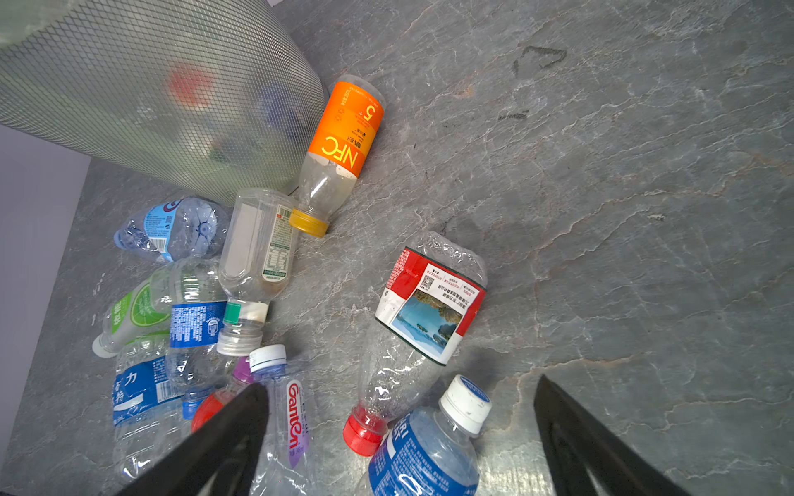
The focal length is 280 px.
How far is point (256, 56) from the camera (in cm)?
25.8
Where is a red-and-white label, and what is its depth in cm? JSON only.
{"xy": [431, 302], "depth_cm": 21.9}
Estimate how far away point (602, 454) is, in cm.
6.3
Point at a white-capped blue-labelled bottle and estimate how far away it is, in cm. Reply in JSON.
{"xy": [426, 459], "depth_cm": 17.6}
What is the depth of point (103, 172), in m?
0.572
